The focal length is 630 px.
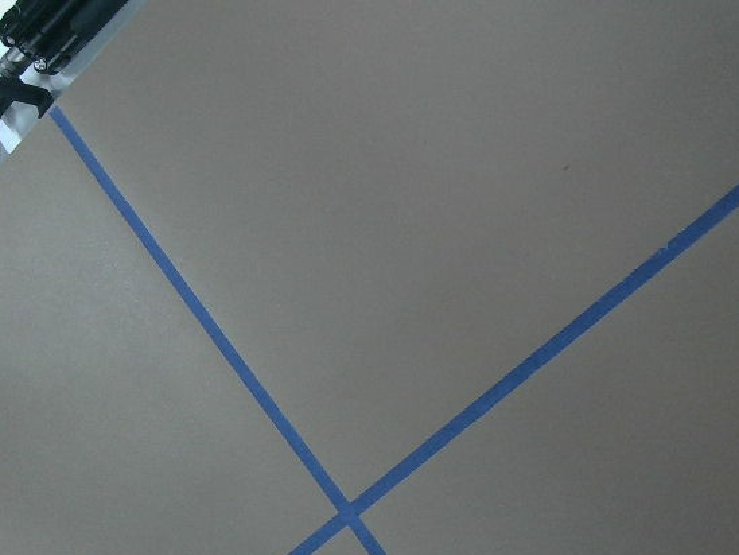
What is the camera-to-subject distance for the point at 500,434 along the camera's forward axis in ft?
1.301

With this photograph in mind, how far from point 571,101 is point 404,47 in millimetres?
117

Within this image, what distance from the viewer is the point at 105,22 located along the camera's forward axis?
605 mm

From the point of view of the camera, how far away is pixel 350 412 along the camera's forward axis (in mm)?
426

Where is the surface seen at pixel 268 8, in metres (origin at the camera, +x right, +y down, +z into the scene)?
(-0.073, -0.194, 0.456)

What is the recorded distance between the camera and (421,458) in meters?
0.411

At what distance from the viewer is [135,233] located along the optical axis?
482 millimetres

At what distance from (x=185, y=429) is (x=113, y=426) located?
0.205 feet

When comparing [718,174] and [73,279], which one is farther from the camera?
[73,279]

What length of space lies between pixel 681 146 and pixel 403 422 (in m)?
0.244

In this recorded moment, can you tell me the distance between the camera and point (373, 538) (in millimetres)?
418

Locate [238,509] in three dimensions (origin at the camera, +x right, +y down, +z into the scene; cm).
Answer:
(-9.3, 16.6, 44.8)

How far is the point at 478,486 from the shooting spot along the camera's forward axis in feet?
1.310

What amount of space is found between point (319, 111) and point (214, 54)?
9.7cm

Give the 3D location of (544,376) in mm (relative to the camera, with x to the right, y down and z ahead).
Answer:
(110, 62, 390)

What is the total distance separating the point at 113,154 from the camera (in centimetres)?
49.0

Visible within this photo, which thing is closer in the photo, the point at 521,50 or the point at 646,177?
the point at 646,177

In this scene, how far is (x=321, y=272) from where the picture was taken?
1.432 feet

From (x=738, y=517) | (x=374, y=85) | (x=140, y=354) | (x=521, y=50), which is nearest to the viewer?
(x=738, y=517)

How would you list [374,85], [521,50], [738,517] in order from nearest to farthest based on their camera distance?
[738,517] → [521,50] → [374,85]

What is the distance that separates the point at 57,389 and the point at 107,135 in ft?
0.671

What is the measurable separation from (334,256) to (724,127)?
10.00 inches

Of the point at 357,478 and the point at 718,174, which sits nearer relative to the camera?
the point at 718,174
